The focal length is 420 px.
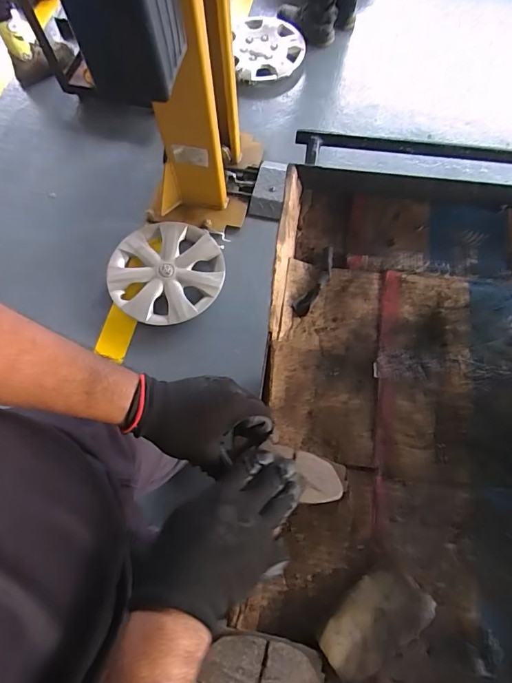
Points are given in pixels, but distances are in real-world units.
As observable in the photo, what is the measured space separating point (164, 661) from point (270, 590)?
0.186 meters

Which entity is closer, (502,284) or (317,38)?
(502,284)

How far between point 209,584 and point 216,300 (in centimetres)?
120.0

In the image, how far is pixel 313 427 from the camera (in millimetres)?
503

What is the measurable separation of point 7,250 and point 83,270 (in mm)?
361

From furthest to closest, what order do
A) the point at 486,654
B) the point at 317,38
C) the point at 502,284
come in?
the point at 317,38, the point at 502,284, the point at 486,654

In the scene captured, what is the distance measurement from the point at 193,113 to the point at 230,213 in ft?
1.332

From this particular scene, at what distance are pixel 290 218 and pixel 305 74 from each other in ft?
6.726

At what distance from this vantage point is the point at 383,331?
549 mm

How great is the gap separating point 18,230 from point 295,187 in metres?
1.475

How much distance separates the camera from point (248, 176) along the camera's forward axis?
1.768 metres

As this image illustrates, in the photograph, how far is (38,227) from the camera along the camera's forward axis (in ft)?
5.431

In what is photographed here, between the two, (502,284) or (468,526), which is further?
(502,284)

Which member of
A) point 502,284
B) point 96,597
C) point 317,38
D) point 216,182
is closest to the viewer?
point 96,597

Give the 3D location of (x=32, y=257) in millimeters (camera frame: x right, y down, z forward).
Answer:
(-875, -327, 1626)

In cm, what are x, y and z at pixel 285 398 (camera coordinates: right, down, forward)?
(3.6, 7.0, 51.3)

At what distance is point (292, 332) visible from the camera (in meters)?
0.542

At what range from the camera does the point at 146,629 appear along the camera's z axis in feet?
0.936

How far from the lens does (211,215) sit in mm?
1646

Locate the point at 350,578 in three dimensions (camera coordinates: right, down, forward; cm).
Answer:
(10.0, 25.1, 44.1)

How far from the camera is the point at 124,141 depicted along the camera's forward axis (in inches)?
70.25

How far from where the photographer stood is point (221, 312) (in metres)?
1.436

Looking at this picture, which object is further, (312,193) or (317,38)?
(317,38)
